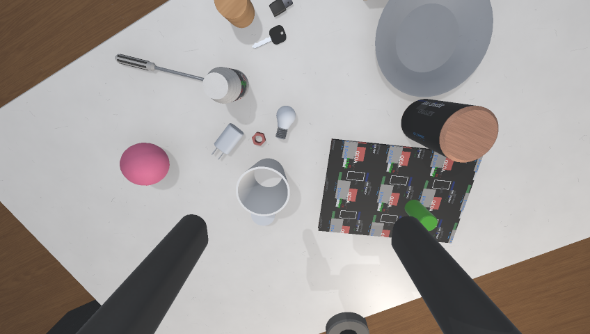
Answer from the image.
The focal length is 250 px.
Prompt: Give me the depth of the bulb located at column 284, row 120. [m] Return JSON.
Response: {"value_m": 0.375}

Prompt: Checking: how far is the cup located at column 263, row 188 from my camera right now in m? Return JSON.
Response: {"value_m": 0.430}

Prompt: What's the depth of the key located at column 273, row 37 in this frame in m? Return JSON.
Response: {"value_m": 0.361}

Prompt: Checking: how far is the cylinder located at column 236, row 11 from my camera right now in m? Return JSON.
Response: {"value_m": 0.303}

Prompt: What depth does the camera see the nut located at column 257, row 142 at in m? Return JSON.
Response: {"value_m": 0.407}

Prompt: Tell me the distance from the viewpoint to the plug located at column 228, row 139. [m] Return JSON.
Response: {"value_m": 0.394}

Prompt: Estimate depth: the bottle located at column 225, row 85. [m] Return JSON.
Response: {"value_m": 0.295}

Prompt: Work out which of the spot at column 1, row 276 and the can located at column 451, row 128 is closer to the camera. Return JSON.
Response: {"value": "can located at column 451, row 128"}

